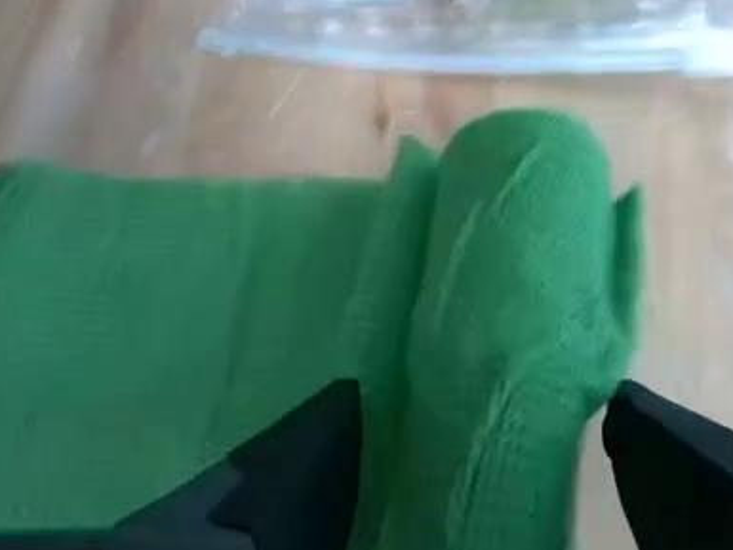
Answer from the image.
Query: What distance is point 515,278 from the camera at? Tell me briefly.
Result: Around 10.3 cm.
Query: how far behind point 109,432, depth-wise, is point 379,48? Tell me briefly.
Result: 4.0 cm farther.
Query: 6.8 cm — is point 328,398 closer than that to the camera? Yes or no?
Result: no
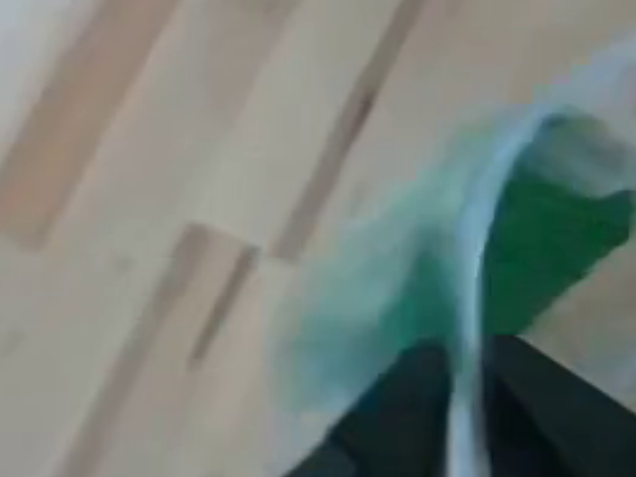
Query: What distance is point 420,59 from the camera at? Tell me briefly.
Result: Around 29.8 cm.
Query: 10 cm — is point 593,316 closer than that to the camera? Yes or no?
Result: no
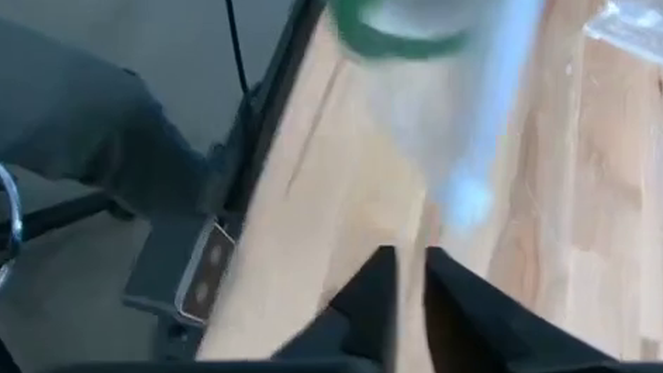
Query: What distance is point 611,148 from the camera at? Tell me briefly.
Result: Around 28.2 cm.
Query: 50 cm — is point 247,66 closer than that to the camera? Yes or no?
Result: no
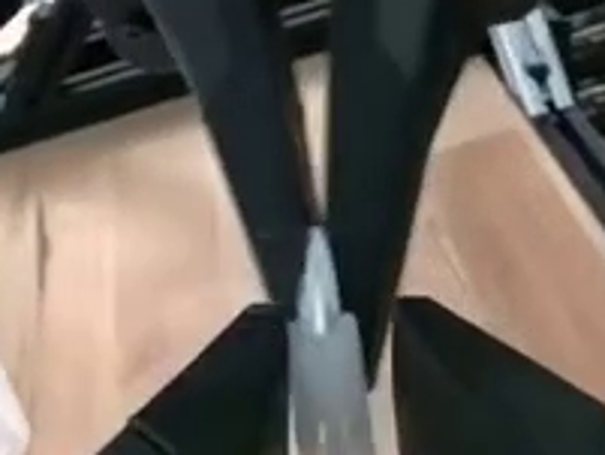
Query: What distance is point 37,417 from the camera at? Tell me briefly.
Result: Around 36.0 cm.
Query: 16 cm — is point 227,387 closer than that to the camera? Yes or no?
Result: yes
